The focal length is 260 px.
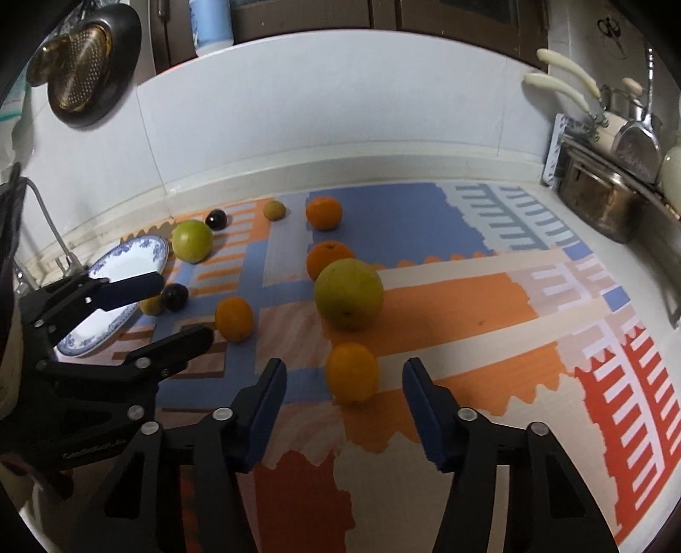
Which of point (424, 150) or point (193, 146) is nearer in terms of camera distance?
point (193, 146)

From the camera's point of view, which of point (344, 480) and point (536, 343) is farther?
point (536, 343)

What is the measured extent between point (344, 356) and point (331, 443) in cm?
5.3

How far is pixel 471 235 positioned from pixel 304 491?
0.936 ft

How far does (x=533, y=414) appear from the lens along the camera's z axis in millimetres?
129

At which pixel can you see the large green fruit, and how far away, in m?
(348,293), 0.163 m

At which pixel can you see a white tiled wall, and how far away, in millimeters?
(341,127), 326 millimeters

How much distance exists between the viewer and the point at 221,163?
332 mm

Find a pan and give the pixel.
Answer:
[85, 64]

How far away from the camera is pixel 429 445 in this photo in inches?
2.99

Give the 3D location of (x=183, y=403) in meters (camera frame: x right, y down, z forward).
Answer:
(-0.116, 0.079, 0.151)

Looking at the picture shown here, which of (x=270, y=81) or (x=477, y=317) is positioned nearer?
(x=477, y=317)

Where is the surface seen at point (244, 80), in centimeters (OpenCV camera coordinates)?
(-13.6, -28.7, 24.8)

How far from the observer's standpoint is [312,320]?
19.9cm

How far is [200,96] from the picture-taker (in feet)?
0.81

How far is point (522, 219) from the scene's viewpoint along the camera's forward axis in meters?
0.29

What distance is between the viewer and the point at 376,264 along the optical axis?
240 millimetres

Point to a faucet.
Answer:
[46, 221]

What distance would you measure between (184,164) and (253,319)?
31.3 cm

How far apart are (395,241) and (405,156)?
0.604ft

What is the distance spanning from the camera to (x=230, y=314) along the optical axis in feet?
0.57
